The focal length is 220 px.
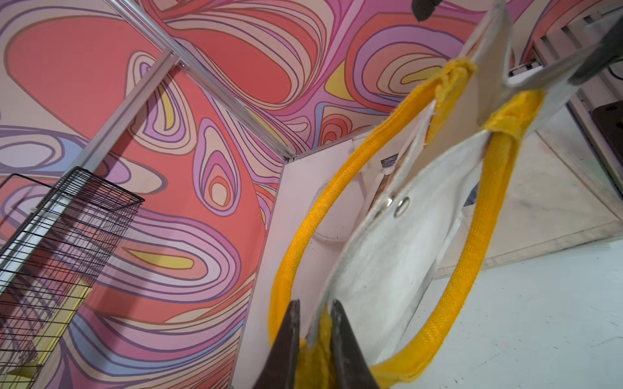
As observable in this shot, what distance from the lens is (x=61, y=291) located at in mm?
384

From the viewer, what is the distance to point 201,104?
0.658 meters

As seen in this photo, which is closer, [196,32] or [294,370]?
[294,370]

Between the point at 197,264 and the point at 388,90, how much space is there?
67.5cm

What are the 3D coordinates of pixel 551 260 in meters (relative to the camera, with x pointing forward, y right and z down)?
(0.301, 0.331, 0.090)

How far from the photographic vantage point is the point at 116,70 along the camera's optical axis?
507 mm

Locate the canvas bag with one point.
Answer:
(388, 269)

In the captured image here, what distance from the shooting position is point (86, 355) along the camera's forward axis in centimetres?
39.4

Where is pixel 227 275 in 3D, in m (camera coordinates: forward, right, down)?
(0.622, -0.243, 0.226)

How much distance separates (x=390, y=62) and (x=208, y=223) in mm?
623

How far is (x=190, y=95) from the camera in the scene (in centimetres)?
63.6

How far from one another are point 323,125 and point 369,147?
64.8cm

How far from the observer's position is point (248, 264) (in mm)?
677

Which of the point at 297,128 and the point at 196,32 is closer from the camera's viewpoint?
the point at 196,32

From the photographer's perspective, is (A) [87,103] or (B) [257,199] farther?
(B) [257,199]

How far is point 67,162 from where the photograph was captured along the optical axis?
42.3 centimetres

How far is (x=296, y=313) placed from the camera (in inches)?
3.32

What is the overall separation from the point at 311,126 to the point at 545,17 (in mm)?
581
